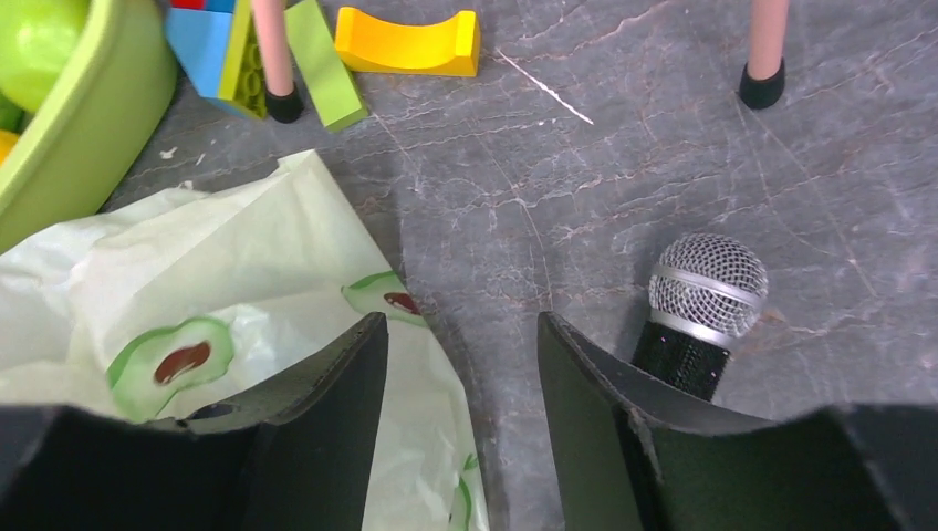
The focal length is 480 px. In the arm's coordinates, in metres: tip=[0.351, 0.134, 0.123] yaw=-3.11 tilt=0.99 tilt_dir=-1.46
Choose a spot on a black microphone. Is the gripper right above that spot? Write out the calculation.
Black microphone: at (708, 288)
Going straight down, the gripper lands at: (491, 318)
Offset right in the image ≈ 0.095 m
Offset up in the image ≈ 0.013 m
Image right, in the arm's axes = (cos(yaw), sin(yaw)) = (cos(-3.11), sin(-3.11)) = (-1.000, -0.032)
Image up, in the arm's axes = (-sin(yaw), cos(yaw)) = (0.032, -1.000)
Move = offset right × image right + offset up × image up = 0.095 × (-1.000, -0.032) + 0.013 × (0.032, -1.000) = (-0.095, -0.016) m
Target = tip + move = (0.351, 0.134) + (-0.095, -0.016) = (0.256, 0.118) m
Distance to move = √((-0.095)² + (-0.016)²) = 0.096 m
Lined up (within 0.02 m)? 0.096 ≥ 0.02, so no
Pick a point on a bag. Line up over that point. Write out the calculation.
Bag: at (174, 293)
Going straight down, the gripper lands at: (491, 318)
Offset right in the image ≈ -0.121 m
Offset up in the image ≈ 0.012 m
Image right, in the arm's axes = (cos(yaw), sin(yaw)) = (cos(-3.11), sin(-3.11)) = (-1.000, -0.032)
Image up, in the arm's axes = (-sin(yaw), cos(yaw)) = (0.032, -1.000)
Move = offset right × image right + offset up × image up = -0.121 × (-1.000, -0.032) + 0.012 × (0.032, -1.000) = (0.121, -0.008) m
Target = tip + move = (0.351, 0.134) + (0.121, -0.008) = (0.472, 0.126) m
Distance to move = √(0.121² + (-0.008)²) = 0.121 m
Lined up before moving (within 0.02 m)? 0.121 ≥ 0.02, so no
